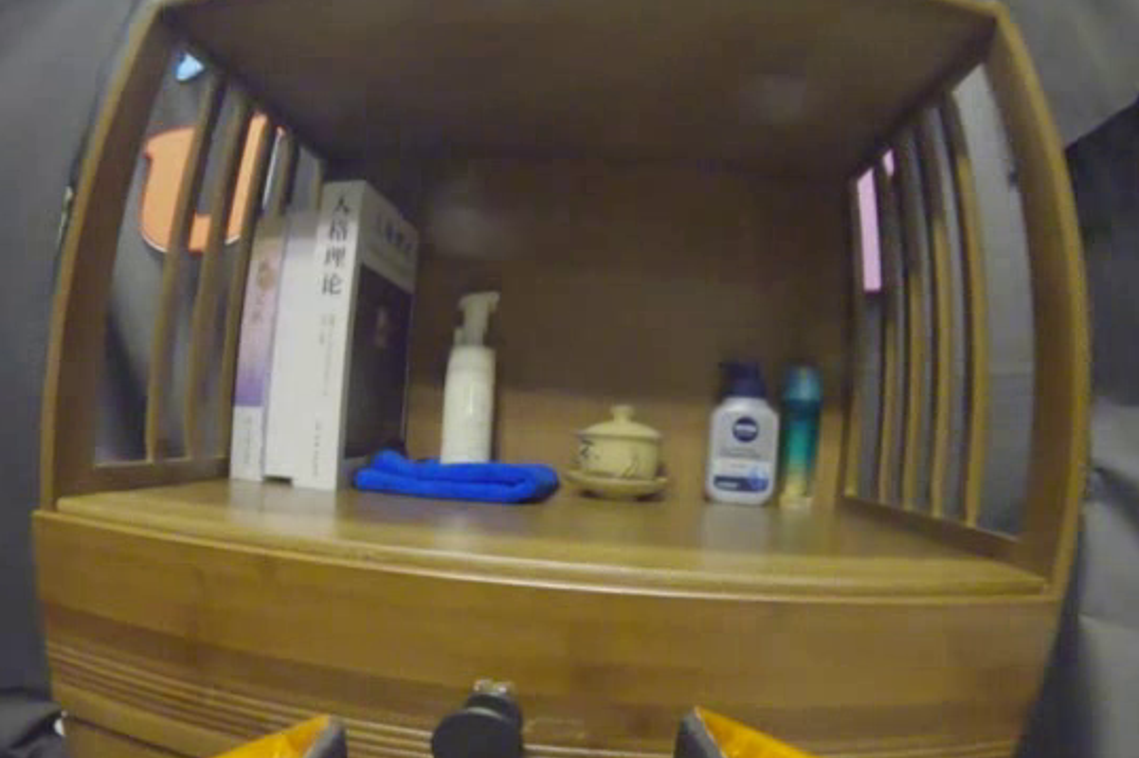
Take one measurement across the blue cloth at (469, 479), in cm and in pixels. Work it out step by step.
Actual size ≈ 14.7 cm
Edge pixels: (361, 469), (555, 488)
Size in pixels = √((555 − 361)² + (488 − 469)²) = 195 px
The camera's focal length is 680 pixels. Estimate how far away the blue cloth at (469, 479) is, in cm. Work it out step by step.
Distance = focal length × actual size / size in pixels = 680 × 14.7 / 195 = 51.3 cm
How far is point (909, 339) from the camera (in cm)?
45.4
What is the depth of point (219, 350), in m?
0.52
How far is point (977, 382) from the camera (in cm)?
34.6
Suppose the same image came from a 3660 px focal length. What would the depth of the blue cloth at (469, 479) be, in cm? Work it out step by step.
Distance = focal length × actual size / size in pixels = 3660 × 14.7 / 195 = 275.9 cm
